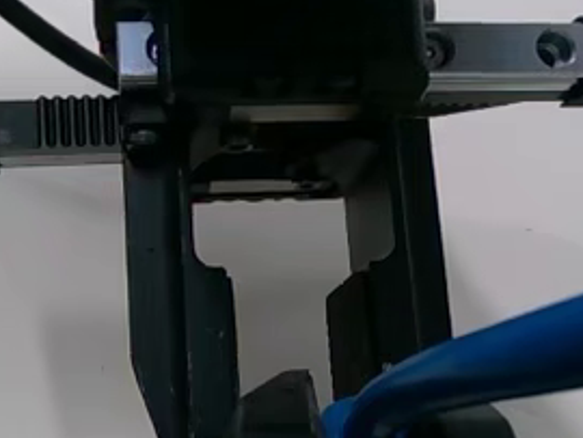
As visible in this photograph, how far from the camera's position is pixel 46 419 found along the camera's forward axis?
0.559ft

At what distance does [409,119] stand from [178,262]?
41mm

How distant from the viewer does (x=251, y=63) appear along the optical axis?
115 mm

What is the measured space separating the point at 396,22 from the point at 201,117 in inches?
1.15

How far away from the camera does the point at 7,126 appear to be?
0.131m

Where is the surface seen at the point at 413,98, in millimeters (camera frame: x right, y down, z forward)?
(17, -16, 121)

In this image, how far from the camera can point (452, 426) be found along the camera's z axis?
7.4cm

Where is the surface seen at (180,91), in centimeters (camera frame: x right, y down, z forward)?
(-1.5, -1.6, 11.4)

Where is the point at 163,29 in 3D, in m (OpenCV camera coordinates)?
(-0.017, -0.025, 0.116)

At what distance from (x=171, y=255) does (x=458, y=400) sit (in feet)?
0.208

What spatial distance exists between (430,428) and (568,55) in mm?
78

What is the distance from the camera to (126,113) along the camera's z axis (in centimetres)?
12.1

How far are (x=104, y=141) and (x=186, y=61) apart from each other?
25 millimetres

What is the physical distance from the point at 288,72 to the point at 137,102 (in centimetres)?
2.2

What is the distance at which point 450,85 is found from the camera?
0.127 m

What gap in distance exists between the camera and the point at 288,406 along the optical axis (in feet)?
0.259

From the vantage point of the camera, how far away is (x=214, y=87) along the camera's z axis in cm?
11.4

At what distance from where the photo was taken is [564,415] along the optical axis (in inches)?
7.38
